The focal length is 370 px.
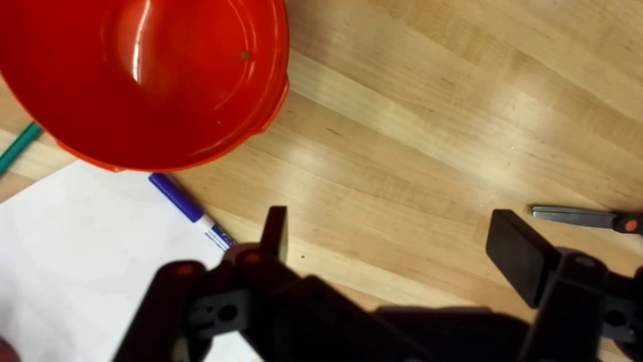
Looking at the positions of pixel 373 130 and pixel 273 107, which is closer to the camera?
pixel 273 107

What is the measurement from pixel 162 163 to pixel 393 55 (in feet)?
0.598

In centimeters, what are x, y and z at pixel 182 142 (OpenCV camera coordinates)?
(-8.5, -2.4, 22.2)

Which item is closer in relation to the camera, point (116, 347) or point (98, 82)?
point (98, 82)

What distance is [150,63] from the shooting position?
0.821 ft

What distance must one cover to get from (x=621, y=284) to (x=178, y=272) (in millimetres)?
131

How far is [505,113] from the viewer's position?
0.306 meters

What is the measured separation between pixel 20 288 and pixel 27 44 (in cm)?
19.0

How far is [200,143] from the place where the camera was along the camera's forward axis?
0.712ft

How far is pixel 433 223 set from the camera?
32.3cm

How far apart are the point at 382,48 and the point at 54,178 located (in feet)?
0.830

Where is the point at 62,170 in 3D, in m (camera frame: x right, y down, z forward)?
(-0.183, -0.008, 0.259)

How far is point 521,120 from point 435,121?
7.7 centimetres

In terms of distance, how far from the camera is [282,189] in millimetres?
292

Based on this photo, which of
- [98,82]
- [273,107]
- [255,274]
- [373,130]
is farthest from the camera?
[373,130]

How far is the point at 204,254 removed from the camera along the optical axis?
29.3 cm

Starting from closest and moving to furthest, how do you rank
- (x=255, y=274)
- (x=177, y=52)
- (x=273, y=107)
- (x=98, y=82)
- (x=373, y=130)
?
(x=255, y=274) → (x=273, y=107) → (x=98, y=82) → (x=177, y=52) → (x=373, y=130)

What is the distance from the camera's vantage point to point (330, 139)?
0.287 m

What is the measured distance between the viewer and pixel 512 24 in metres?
0.287

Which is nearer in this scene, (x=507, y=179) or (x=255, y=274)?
(x=255, y=274)

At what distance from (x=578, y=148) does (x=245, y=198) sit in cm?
29.2

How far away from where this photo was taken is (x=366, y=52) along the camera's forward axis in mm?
274

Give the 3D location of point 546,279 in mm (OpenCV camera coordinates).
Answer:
(74, 32, 122)
